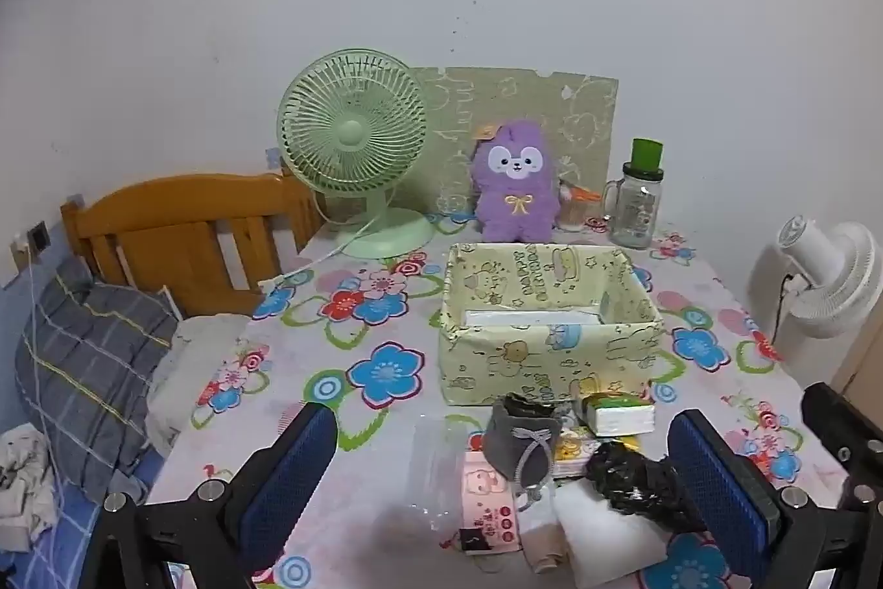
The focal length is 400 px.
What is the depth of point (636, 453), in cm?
27.2
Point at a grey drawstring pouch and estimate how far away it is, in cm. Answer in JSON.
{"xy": [519, 439], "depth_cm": 27.9}
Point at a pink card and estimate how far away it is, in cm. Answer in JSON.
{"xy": [490, 507], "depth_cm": 27.8}
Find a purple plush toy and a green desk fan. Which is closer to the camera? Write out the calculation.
Purple plush toy: at (514, 182), depth ≈ 63.5 cm
Green desk fan: at (354, 150), depth ≈ 48.1 cm
Depths: 48.1 < 63.5
Closer: green desk fan
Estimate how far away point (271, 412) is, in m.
0.348
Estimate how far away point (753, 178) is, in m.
0.743
